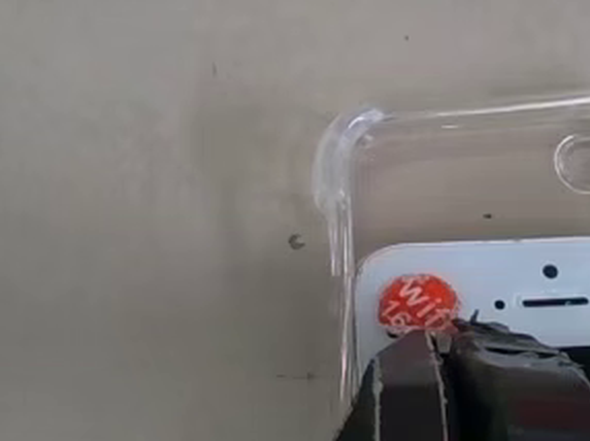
A ruler laid along the small red sticker at (x=417, y=306) would read about 1.0 centimeters.
The small red sticker at (x=417, y=306) and the phone at (x=582, y=287) are 2.1 centimeters apart.
Looking through the camera, the case at (x=510, y=141) is about 11.4 centimeters away.
The photo places the small red sticker at (x=417, y=306) at a depth of 10.1 centimeters.
